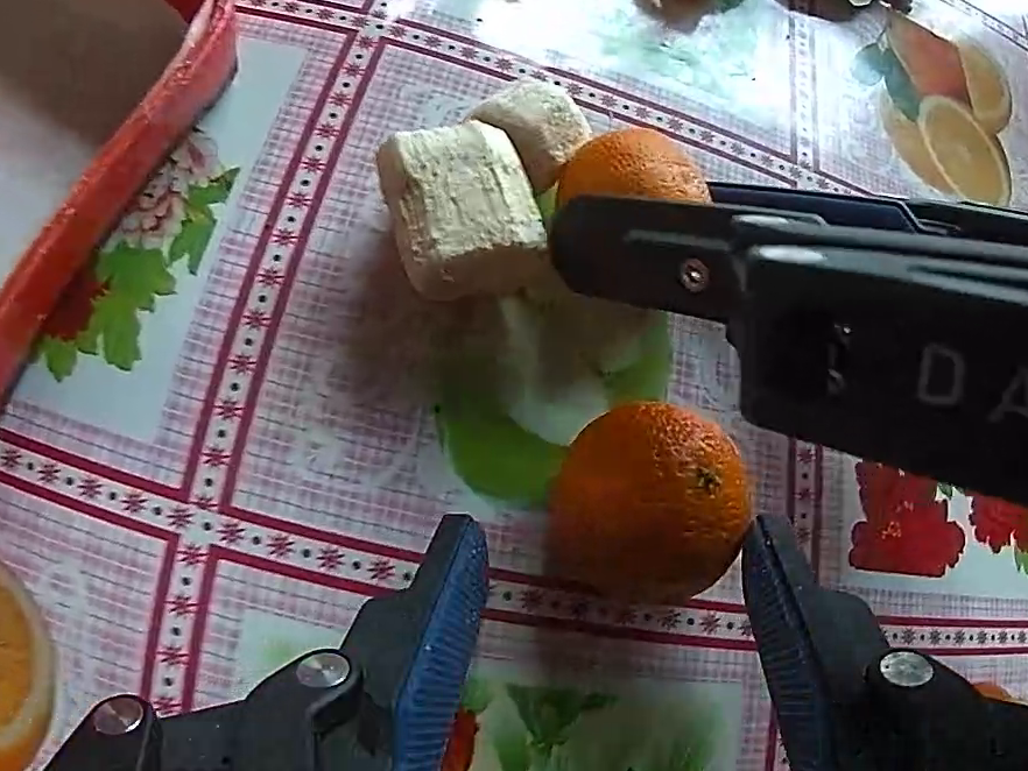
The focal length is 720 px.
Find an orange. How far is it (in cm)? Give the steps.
Pixel: (650, 495)
Endpoints: (615, 596), (687, 410)
Span in the image = sqrt((687 - 615)^2 + (596 - 410)^2) = 199 px
Actual span: about 3.6 cm
Depth = focal length * actual span / span in the image = 720 * 3.6 / 199 = 13.0 cm
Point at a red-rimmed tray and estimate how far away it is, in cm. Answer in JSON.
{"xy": [94, 37], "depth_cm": 12.4}
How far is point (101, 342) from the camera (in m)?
0.113
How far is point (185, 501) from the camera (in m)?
0.111
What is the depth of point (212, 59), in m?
0.117
